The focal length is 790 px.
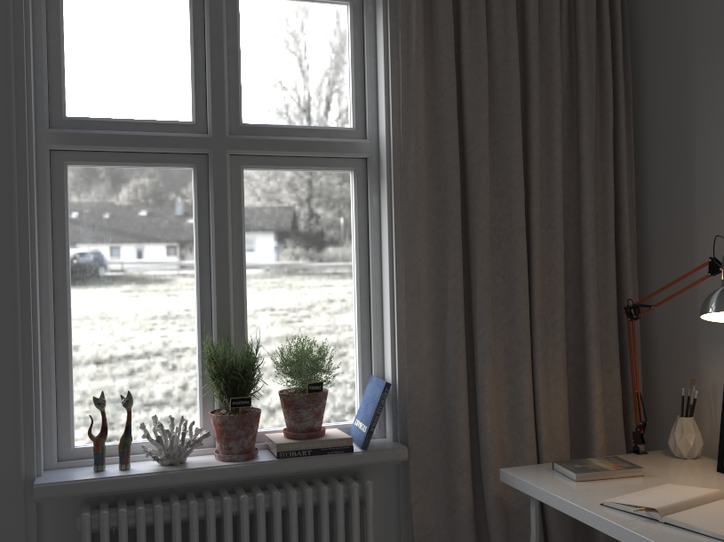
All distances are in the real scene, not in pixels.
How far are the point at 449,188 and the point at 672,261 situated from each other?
31.3 inches

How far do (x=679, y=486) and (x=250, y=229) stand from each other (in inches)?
57.2

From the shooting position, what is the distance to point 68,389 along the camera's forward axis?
2321 millimetres

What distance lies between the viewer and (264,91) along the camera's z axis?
8.33 ft

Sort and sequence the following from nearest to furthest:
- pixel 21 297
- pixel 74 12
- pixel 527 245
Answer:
pixel 21 297
pixel 74 12
pixel 527 245

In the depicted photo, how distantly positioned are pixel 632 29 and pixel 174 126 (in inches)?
63.4

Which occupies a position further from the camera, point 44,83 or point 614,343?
point 614,343

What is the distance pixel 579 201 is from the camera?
266 centimetres

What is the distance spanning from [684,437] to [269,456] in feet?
4.13

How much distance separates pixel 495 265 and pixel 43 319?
1.38 metres

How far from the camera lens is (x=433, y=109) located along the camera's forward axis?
2.50 meters

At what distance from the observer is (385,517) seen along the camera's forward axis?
2523 millimetres

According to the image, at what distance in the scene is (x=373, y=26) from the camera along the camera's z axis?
2.60 metres

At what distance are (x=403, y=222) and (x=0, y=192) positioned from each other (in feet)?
3.79

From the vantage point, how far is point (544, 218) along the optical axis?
261 centimetres

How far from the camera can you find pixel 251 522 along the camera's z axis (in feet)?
7.80

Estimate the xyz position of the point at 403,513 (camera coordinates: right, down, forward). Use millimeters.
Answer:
(134, 779, 2522)

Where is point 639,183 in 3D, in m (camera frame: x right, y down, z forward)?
(0.97, -0.31, 2.74)

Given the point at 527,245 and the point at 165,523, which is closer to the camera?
the point at 165,523

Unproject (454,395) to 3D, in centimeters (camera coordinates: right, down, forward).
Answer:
(29, 39, 245)

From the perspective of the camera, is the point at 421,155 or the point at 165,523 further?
the point at 421,155

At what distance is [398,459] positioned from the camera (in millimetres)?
2442

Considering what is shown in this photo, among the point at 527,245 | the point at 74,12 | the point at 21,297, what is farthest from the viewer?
the point at 527,245
